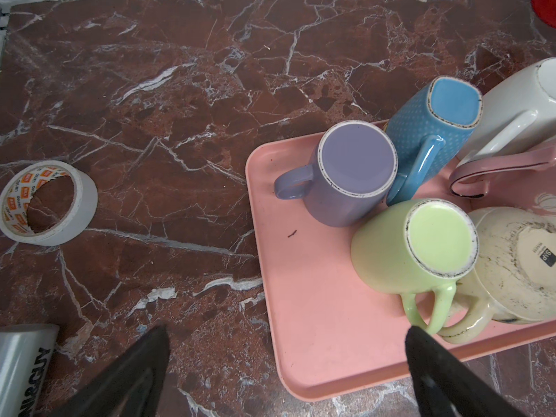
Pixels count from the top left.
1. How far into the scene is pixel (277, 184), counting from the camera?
Around 9.6 inches
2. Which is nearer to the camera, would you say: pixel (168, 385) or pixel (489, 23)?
Pixel (168, 385)
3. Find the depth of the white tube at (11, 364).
Around 8.8 inches
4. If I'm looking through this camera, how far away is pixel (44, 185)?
Around 12.3 inches
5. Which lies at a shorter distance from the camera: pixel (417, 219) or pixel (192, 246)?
Pixel (417, 219)
